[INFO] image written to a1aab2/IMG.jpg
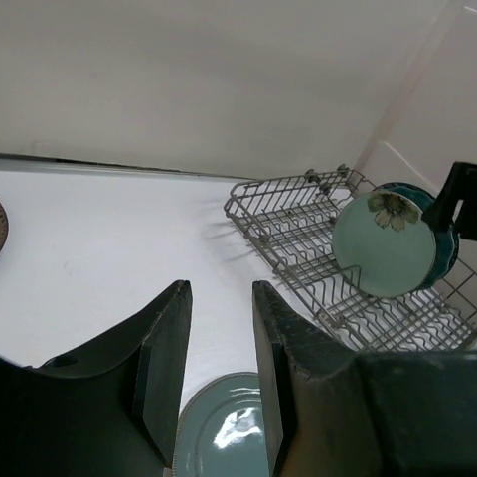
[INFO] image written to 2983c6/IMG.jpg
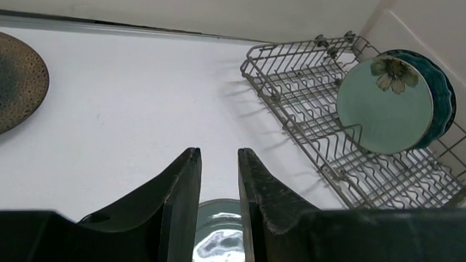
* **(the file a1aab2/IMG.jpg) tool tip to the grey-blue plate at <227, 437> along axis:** 30mm
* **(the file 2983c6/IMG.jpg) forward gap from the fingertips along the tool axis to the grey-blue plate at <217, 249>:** 69mm
